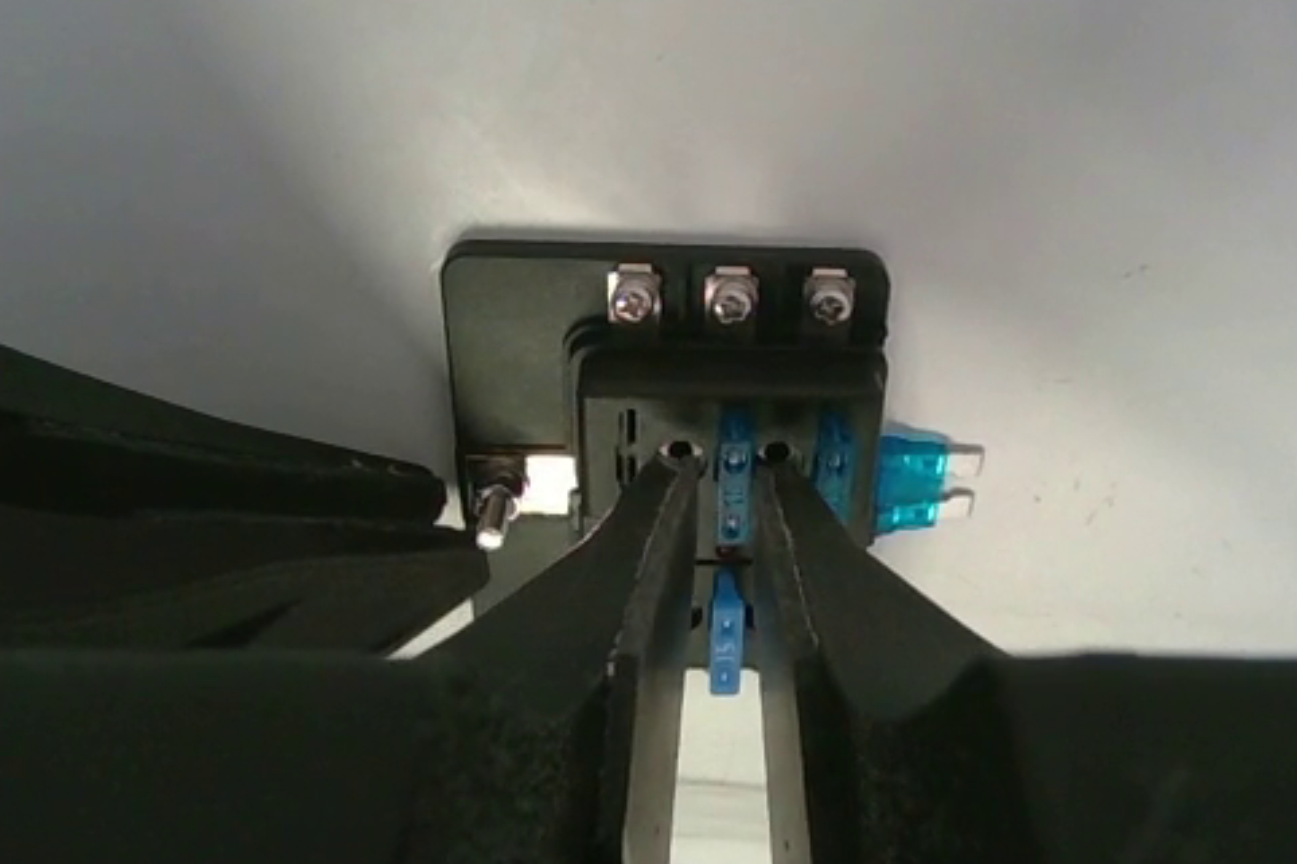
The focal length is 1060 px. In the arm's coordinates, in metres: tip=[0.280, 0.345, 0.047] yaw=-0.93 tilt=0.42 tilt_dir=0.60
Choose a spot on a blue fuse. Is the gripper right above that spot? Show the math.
Blue fuse: pixel (725, 596)
Spot straight below the gripper: (703, 445)
Error right in the picture ≈ 0.003 m
Error up in the picture ≈ -0.028 m
Picture right, in the arm's axes = (cos(yaw), sin(yaw)) = (cos(-0.93), sin(-0.93)) = (0.598, -0.802)
Picture up, in the arm's axes = (-sin(yaw), cos(yaw)) = (0.802, 0.598)
Move = error right × picture right + error up × picture up = 0.003 × (0.598, -0.802) + (-0.028) × (0.802, 0.598) = (-0.021, -0.019) m
Goal = tip + move = (0.280, 0.345) + (-0.021, -0.019) = (0.259, 0.326) m
Length of the move = √((-0.021)² + (-0.019)²) = 0.028 m
Lined up (within 0.02 m)? 0.028 ≥ 0.02, so no
